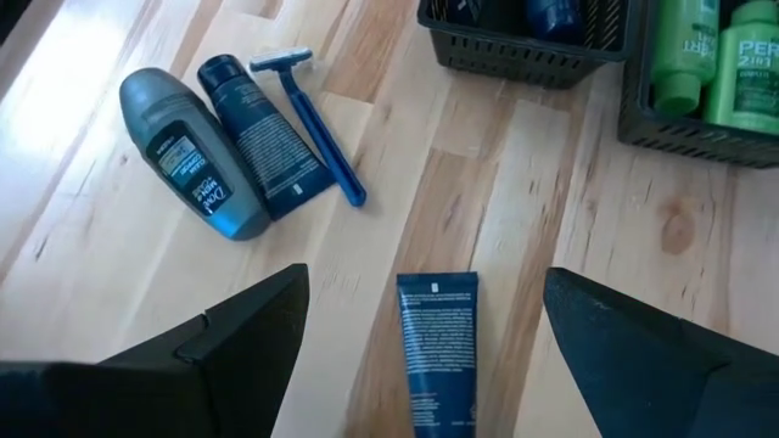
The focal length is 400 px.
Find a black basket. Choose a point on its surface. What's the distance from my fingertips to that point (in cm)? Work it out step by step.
Where the fingertips would meet: pixel (428, 291), depth ≈ 11.0 cm
Black basket: pixel (493, 49), depth ≈ 22.1 cm
Forward = object depth − fingertip depth = 22.1 − 11.0 = 11.1 cm
Right of the fingertips ≈ 4.7 cm
Down from the fingertips ≈ -11.6 cm
Total distance = √(forward² + right² + down²) = √(11.1² + 4.7² + (-11.6)²) = 16.7 cm
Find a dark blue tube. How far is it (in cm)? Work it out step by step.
Pixel: (436, 296)
Opposite edges: (405, 355), (475, 355)
Span in the image = 475 − 405 = 70 px
Physical span ≈ 3.5 cm
Depth = focal length × physical span / span in the image = 400 × 3.5 / 70 = 20.0 cm
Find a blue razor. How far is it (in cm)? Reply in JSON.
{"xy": [276, 61], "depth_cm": 25.0}
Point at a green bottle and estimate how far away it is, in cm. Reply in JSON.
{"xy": [743, 107], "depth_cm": 21.9}
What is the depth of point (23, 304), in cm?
23.2
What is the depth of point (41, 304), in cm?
23.2
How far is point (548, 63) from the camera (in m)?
0.22
